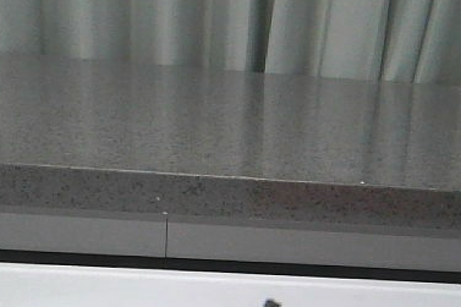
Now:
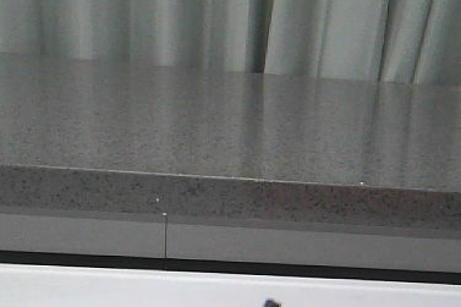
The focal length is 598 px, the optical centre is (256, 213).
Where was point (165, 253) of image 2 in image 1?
[166, 253]
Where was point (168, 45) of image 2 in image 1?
[168, 45]
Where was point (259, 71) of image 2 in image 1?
[260, 71]
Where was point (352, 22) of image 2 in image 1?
[353, 22]
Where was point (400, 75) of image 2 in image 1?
[401, 74]
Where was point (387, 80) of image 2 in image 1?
[387, 79]
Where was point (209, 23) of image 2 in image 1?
[210, 23]
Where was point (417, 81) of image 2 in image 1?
[418, 80]
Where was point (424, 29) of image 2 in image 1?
[425, 29]
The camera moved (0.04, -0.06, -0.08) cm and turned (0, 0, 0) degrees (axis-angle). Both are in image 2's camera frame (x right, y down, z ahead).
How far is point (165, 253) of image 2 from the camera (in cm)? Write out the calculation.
Match in image 1: (166, 253)
Lens distortion: small
Without the rotation = (166, 253) rotated by (0, 0, 0) degrees = (166, 253)
Disparity in x = 166 - 165 = 1 px, too small to triangulate
Depth ≈ 58.2 cm
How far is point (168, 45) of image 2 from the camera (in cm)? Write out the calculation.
Match in image 1: (168, 45)
Lens distortion: small
Without the rotation = (168, 45) rotated by (0, 0, 0) degrees = (168, 45)
Disparity in x = 168 - 168 = 0 px, too small to triangulate
Depth ≈ 108.1 cm
